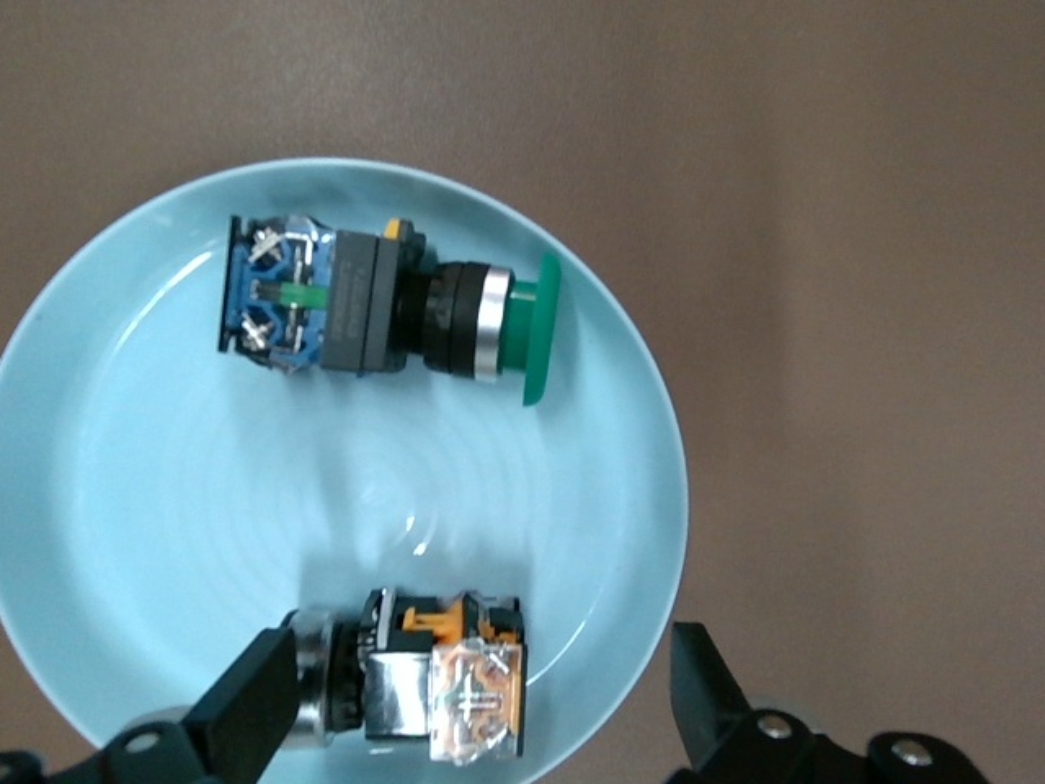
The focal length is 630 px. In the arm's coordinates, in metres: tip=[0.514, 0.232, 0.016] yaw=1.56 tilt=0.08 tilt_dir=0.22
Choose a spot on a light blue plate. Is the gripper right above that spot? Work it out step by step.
Light blue plate: at (149, 541)
Where the gripper would land: (489, 618)
Offset right in the image ≈ -0.098 m
Offset up in the image ≈ 0.020 m
Image right, in the arm's axes = (cos(yaw), sin(yaw)) = (cos(1.56), sin(1.56)) = (0.011, 1.000)
Image up, in the arm's axes = (-sin(yaw), cos(yaw)) = (-1.000, 0.011)
Move = offset right · image right + offset up · image up = -0.098 · (0.011, 1.000) + 0.020 · (-1.000, 0.011) = (-0.021, -0.098) m
Goal = tip + move = (0.514, 0.232) + (-0.021, -0.098) = (0.493, 0.134) m
Distance to move = √((-0.021)² + (-0.098)²) = 0.100 m
Lined up (within 0.02 m)? 0.100 ≥ 0.02, so no
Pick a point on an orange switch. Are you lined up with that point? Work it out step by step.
Orange switch: at (444, 677)
Where the gripper would land: (489, 618)
Offset right in the image ≈ -0.011 m
Offset up in the image ≈ -0.010 m
Image right, in the arm's axes = (cos(yaw), sin(yaw)) = (cos(1.56), sin(1.56)) = (0.011, 1.000)
Image up, in the arm's axes = (-sin(yaw), cos(yaw)) = (-1.000, 0.011)
Move = offset right · image right + offset up · image up = -0.011 · (0.011, 1.000) + (-0.010) · (-1.000, 0.011) = (0.010, -0.011) m
Goal = tip + move = (0.514, 0.232) + (0.010, -0.011) = (0.524, 0.221) m
Distance to move = √(0.010² + (-0.011)²) = 0.015 m
Lined up (within 0.02 m)? 0.015 < 0.02, so yes
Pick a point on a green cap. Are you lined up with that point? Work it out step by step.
Green cap: at (542, 330)
Where the gripper would land: (489, 618)
Offset right in the image ≈ 0.016 m
Offset up in the image ≈ 0.079 m
Image right, in the arm's axes = (cos(yaw), sin(yaw)) = (cos(1.56), sin(1.56)) = (0.011, 1.000)
Image up, in the arm's axes = (-sin(yaw), cos(yaw)) = (-1.000, 0.011)
Move = offset right · image right + offset up · image up = 0.016 · (0.011, 1.000) + 0.079 · (-1.000, 0.011) = (-0.079, 0.017) m
Goal = tip + move = (0.514, 0.232) + (-0.079, 0.017) = (0.435, 0.249) m
Distance to move = √((-0.079)² + 0.017²) = 0.081 m
Lined up (within 0.02 m)? 0.081 ≥ 0.02, so no
